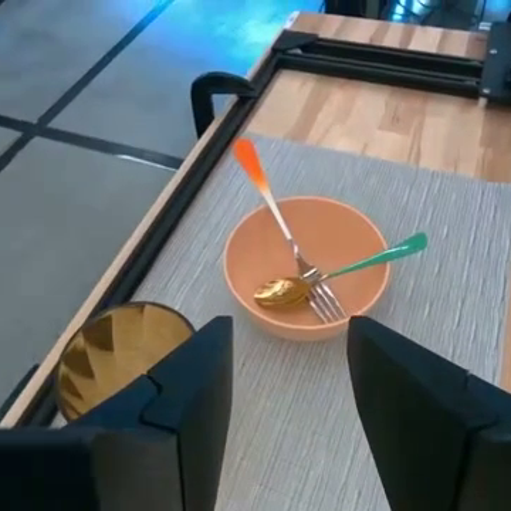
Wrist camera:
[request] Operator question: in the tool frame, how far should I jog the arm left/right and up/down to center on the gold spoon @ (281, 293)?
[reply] right: 0.7 in, down: 5.0 in
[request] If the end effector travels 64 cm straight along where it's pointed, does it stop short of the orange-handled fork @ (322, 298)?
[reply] no
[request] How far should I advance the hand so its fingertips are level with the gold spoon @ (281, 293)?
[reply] around 12.2 in
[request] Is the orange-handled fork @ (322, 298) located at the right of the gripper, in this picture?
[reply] yes
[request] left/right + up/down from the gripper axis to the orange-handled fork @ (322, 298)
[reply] right: 2.3 in, down: 5.1 in
